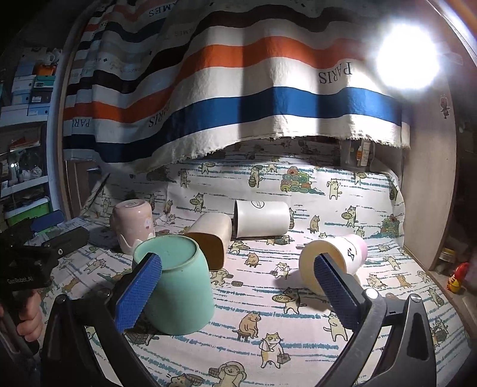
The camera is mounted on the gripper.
Exceeds 2 in in width: the white cup at (255,218)? (Y/N) Y
What's the 3D distance the beige cup at (131,221) to the white cup at (255,218)? (in inches) A rough figure will do. 9 in
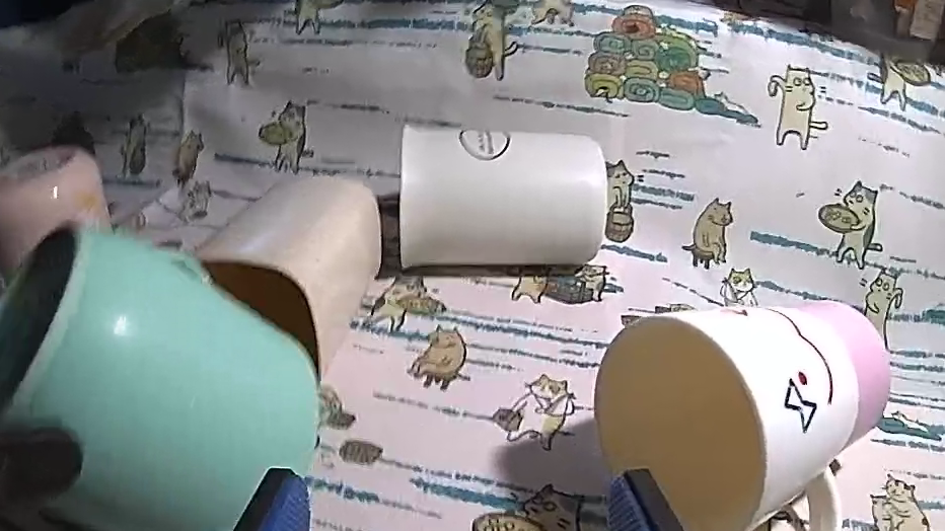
What's the 3D distance the beige cup at (46,191) to the white cup at (480,195)? (in inches) A rough figure will do. 9 in
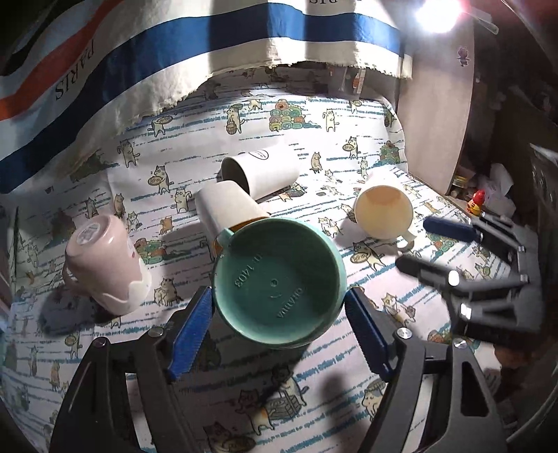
What's the 3D distance the beige square cup at (223,206) to the white cup at (262,172)? (in inches) A rough figure will do. 4 in
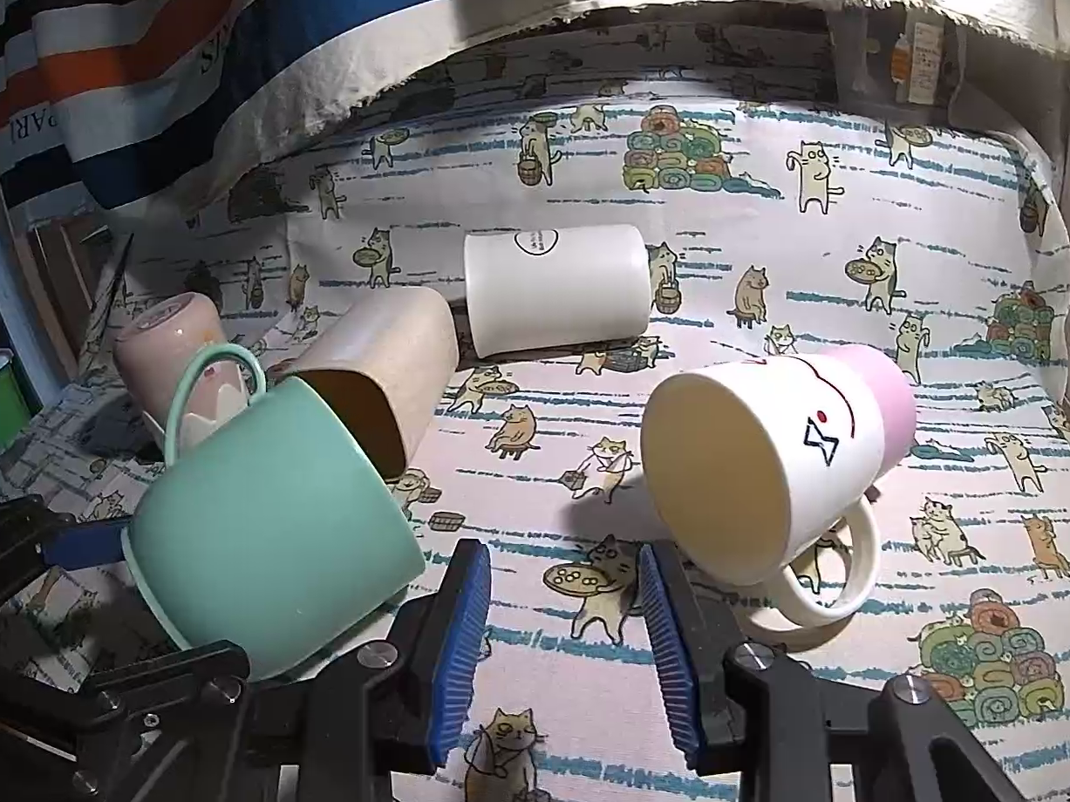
What's the 3D distance the cat-print cloth at (795,227) to the green mug at (268,537)? (in inches) A rough figure will do. 14 in
